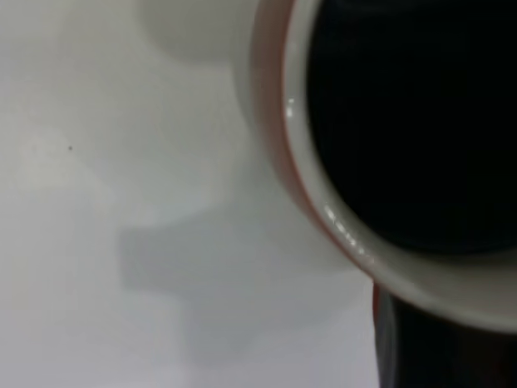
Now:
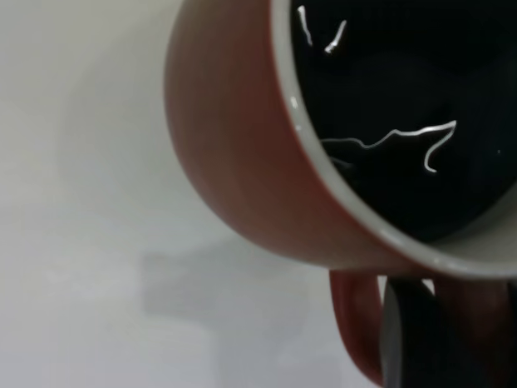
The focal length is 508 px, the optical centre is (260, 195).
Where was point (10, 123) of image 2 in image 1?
out of view
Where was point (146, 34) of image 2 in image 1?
out of view
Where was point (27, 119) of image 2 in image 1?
out of view
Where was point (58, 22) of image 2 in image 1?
out of view
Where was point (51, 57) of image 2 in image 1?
out of view
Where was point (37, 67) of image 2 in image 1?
out of view
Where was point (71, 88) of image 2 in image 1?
out of view
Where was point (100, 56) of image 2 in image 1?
out of view
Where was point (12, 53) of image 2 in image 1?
out of view
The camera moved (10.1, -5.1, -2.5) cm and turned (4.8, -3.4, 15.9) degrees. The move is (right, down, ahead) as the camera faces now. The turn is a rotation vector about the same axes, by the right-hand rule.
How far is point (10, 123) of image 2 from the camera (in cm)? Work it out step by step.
In image 1: out of view, so can't triangulate
Estimated depth ≈ 19.1 cm
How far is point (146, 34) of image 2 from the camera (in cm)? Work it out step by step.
In image 1: out of view, so can't triangulate
Estimated depth ≈ 18.6 cm
